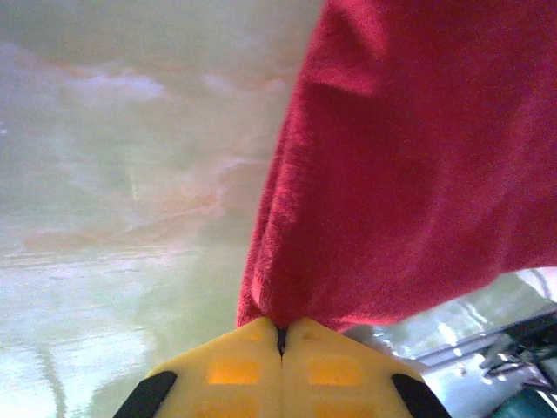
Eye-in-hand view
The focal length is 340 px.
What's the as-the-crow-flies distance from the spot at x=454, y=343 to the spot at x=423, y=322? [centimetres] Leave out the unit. 9.8
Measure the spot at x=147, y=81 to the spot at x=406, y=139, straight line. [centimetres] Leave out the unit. 7.6
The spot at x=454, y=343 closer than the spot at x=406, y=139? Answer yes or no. no
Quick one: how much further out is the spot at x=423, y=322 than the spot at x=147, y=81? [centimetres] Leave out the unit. 16.2
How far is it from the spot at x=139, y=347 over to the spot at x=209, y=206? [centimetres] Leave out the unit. 6.8
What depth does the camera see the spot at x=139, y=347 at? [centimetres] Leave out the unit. 12.8
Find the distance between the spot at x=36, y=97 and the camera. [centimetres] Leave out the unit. 6.6
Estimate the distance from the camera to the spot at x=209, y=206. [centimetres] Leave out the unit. 10.0
